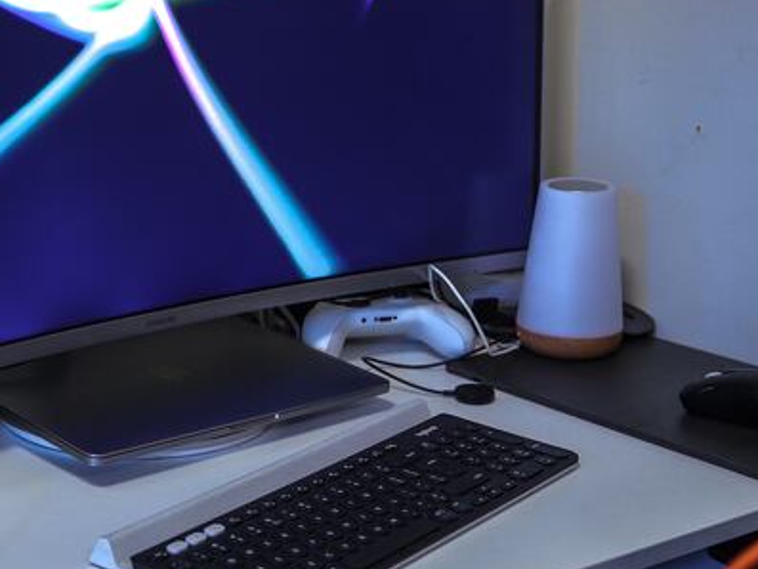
(1) What's the span of the white game controller along its longest direction (m)?
Solution: ~0.14 metres
(2) Q: distance between the white game controller near (390, 325) and the wireless keyboard near (348, 518) (m)?
Solution: ~0.37 metres
(3) Is the wireless keyboard or the white game controller the nearer one?
Solution: the wireless keyboard
